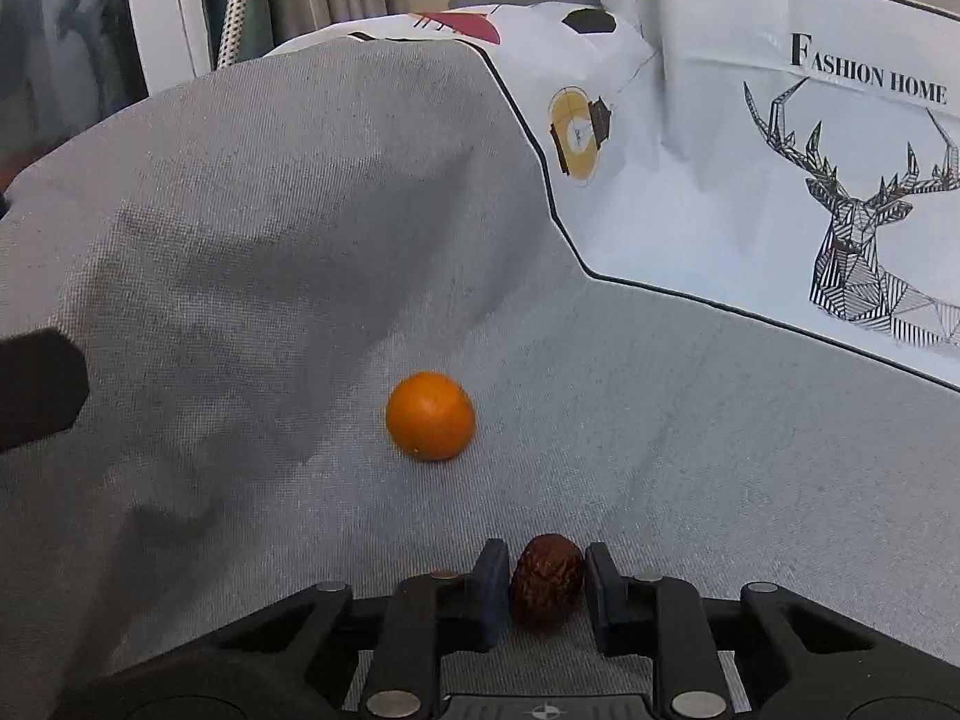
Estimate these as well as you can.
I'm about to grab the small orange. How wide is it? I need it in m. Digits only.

0.038

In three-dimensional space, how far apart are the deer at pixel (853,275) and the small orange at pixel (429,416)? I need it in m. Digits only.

0.275

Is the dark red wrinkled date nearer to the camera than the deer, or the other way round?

dark red wrinkled date

